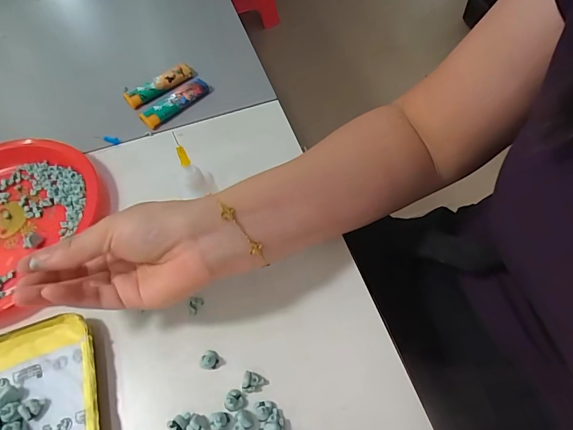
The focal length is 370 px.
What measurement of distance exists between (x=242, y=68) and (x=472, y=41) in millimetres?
1007

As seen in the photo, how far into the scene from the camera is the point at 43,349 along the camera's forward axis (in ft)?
0.88

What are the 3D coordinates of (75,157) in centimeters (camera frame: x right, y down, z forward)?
(-20.2, -5.5, 35.8)

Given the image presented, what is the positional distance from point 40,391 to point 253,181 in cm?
20.4

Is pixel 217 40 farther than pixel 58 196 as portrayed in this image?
Yes

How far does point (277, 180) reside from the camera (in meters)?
0.25

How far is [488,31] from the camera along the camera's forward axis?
249 millimetres

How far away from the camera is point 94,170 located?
351 mm

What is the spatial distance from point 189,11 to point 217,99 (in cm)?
47.5

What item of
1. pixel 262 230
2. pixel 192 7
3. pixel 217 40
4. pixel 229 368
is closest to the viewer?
pixel 262 230

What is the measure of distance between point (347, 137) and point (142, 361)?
0.23 meters

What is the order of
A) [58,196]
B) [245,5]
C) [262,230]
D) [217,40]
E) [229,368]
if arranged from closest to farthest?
[262,230], [229,368], [58,196], [217,40], [245,5]

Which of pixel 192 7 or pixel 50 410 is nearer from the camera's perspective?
pixel 50 410

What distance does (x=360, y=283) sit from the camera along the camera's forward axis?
284 mm

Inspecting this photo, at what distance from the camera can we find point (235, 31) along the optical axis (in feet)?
3.21

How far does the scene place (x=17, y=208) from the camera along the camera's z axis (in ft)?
1.13

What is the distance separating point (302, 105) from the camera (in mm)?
1879

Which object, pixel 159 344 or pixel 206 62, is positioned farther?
pixel 206 62

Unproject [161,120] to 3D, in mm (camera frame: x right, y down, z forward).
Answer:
(-131, -99, 392)

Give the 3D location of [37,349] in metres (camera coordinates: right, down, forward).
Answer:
(-0.180, 0.097, 0.270)

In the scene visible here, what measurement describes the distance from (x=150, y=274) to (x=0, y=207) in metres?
0.22

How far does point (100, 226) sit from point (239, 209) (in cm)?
8.2

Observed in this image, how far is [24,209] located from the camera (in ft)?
1.12
